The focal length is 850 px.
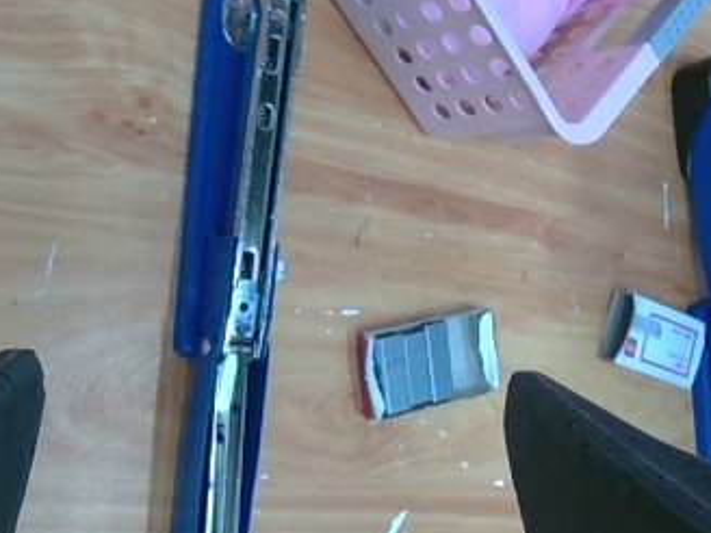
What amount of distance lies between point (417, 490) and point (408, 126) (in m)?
0.167

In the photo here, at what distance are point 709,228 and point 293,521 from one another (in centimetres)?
28.8

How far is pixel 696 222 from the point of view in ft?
1.666

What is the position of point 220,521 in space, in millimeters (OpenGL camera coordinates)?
(-50, -94, -308)

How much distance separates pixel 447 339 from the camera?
39.3 cm

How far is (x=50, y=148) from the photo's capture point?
0.967ft

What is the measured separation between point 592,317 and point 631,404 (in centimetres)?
5.9

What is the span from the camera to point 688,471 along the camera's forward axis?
0.100 meters

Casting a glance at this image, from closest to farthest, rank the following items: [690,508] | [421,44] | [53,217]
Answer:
[690,508] < [53,217] < [421,44]

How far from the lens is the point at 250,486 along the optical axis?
317 mm

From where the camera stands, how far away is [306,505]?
360mm

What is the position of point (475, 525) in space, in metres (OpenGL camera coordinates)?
(0.058, -0.126, -0.417)

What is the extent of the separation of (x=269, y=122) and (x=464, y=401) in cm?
17.4

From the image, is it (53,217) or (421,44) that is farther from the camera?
(421,44)

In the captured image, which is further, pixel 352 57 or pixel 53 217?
pixel 352 57

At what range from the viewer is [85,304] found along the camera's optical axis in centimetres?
30.3

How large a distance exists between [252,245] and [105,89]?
79mm

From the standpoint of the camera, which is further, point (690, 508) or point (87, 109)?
point (87, 109)

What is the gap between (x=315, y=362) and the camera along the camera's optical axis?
0.362 m

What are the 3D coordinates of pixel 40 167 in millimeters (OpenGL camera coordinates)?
(-112, 35, -293)

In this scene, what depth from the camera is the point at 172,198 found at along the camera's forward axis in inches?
12.69

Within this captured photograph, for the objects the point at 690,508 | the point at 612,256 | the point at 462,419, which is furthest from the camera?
the point at 612,256

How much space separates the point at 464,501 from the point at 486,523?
19 mm
